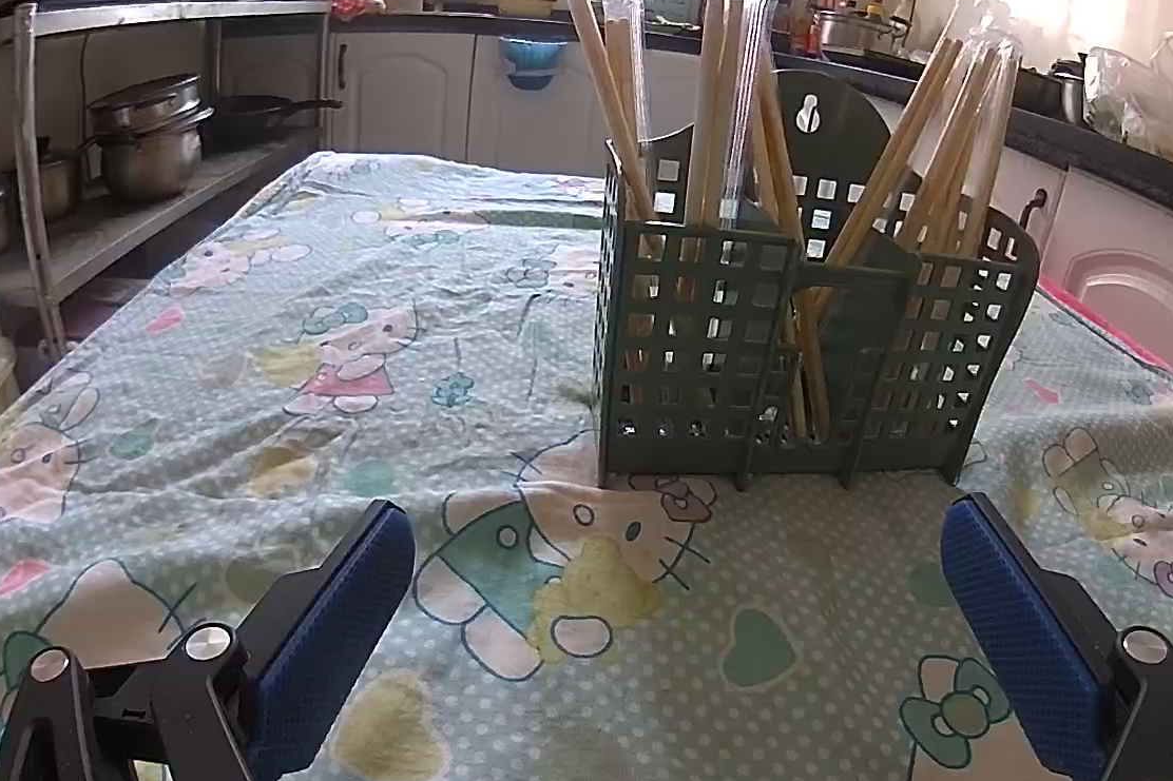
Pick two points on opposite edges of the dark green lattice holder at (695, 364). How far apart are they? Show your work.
Real size ≈ 15.1 cm
Edge pixels: (812, 133), (819, 472)
Size in pixels = √((819 − 812)² + (472 − 133)²) = 339 px
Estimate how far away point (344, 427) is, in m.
0.25
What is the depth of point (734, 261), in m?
0.22
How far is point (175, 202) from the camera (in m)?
0.89
